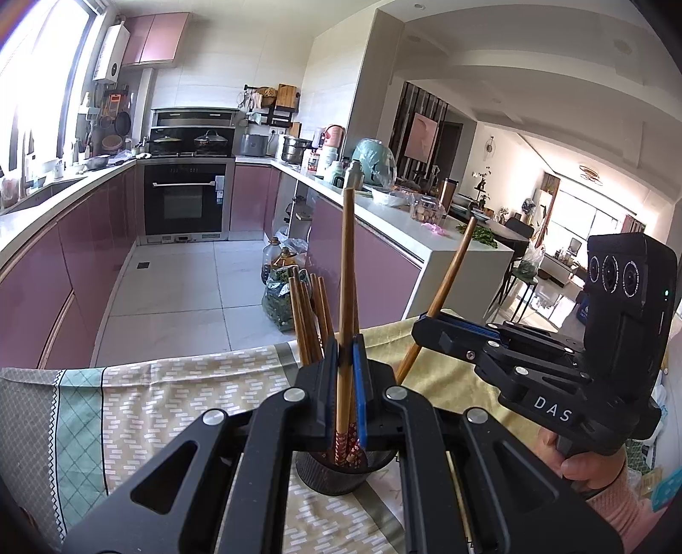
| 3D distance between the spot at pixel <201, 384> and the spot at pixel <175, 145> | 7.8 ft |
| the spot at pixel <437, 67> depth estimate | 6.7 ft |
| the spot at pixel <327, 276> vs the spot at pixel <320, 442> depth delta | 4.2 ft |
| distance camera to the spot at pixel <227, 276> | 6.0 ft |
